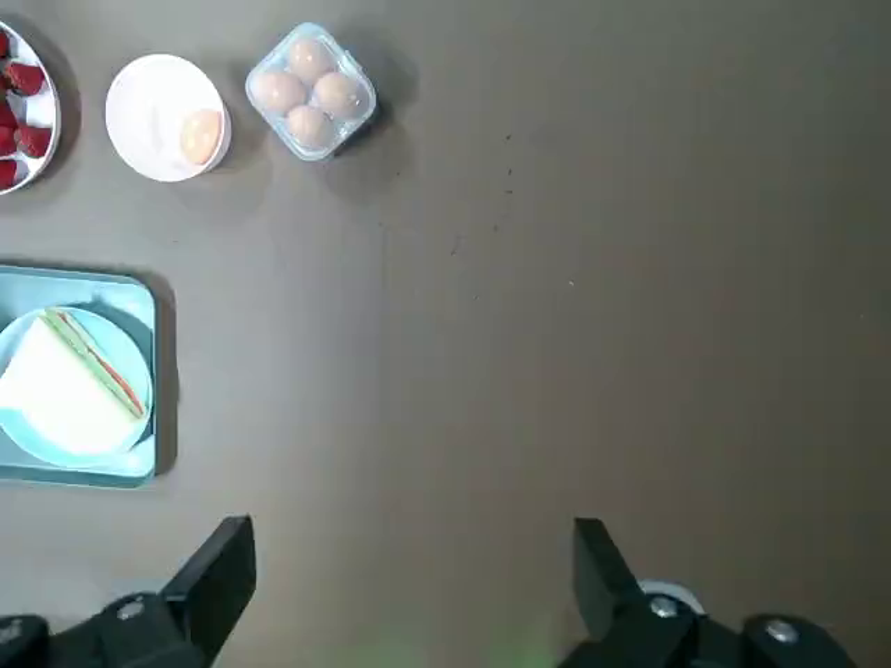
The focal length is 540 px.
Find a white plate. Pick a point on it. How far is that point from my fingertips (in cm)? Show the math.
Where the fingertips would meet: at (417, 525), depth ≈ 15.6 cm
White plate: at (159, 89), depth ≈ 54.8 cm
Forward = object depth − fingertip depth = 54.8 − 15.6 = 39.2 cm
Right of the fingertips ≈ -28.7 cm
Down from the fingertips ≈ -30.8 cm
Total distance = √(forward² + right² + down²) = √(39.2² + (-28.7)² + (-30.8)²) = 57.5 cm
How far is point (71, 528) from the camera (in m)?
0.650
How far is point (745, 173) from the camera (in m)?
0.566
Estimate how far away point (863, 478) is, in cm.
61.8
